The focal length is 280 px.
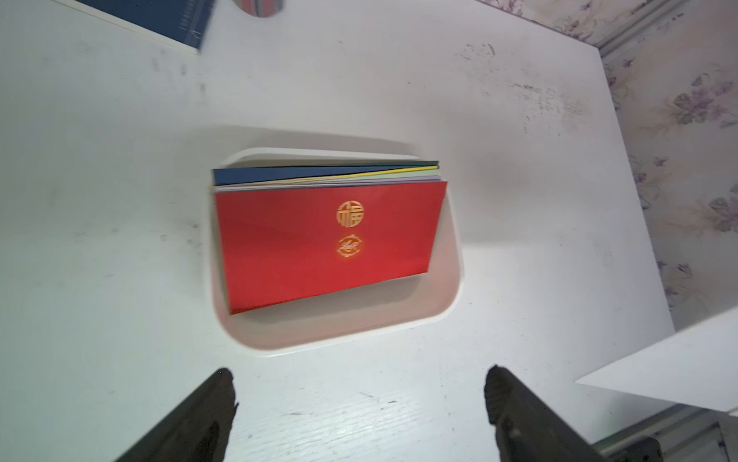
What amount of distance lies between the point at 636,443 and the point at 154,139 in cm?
75.2

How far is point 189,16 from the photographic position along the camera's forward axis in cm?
29.4

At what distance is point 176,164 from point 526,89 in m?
0.568

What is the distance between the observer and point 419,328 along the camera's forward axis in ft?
1.109

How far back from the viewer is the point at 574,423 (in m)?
0.406

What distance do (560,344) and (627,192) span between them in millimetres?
375

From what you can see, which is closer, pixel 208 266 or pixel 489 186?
pixel 208 266

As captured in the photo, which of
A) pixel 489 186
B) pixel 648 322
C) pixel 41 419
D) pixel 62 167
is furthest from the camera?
pixel 648 322

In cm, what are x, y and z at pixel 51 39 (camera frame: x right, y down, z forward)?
(-29.3, -16.5, 25.0)

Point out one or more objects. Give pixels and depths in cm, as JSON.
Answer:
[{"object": "storage box", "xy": [449, 280], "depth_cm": 31.2}]

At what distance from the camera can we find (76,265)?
230 mm

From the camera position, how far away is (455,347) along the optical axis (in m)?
0.352

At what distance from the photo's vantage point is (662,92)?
0.609 m

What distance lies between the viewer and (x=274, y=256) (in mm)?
242

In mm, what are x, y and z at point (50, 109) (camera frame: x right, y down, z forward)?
(-283, -101, 241)

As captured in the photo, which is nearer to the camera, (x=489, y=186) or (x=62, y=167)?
(x=62, y=167)

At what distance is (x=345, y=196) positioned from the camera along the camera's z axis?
25.0 cm

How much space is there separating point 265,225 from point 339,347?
5.87 inches
